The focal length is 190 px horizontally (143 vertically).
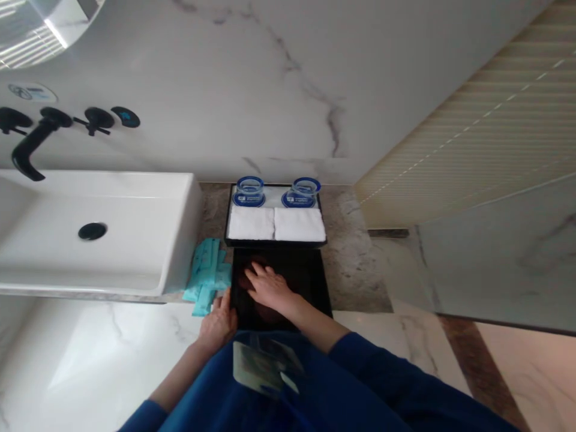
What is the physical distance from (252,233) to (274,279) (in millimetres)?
146

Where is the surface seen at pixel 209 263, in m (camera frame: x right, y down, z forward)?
(-0.208, 0.169, 0.471)

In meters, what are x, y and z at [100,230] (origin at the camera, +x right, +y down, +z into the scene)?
(-0.553, 0.057, 0.449)

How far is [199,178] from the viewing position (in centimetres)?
59.3

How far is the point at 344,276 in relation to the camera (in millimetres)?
568

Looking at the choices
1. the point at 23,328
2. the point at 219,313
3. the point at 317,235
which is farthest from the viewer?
the point at 23,328

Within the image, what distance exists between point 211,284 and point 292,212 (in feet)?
1.05

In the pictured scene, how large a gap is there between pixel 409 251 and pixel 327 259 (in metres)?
1.37

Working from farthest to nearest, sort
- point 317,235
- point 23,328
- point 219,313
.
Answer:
point 23,328, point 317,235, point 219,313

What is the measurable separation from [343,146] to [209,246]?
51.2 centimetres

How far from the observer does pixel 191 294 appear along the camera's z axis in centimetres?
44.2

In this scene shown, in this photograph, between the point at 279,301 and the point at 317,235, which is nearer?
the point at 279,301

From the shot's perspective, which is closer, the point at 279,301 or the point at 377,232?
the point at 279,301

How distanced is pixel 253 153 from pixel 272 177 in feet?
0.47

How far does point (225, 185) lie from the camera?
677 mm

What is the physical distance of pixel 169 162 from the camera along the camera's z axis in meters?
0.50

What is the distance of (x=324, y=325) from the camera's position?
13.12 inches

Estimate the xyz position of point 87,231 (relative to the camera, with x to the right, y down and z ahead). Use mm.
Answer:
(-596, 60, 442)

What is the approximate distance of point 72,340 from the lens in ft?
2.93

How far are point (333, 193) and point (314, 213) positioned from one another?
240mm

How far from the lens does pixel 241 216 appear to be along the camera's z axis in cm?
45.7

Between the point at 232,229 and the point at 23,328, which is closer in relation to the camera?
the point at 232,229

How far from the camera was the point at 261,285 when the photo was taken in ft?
1.37
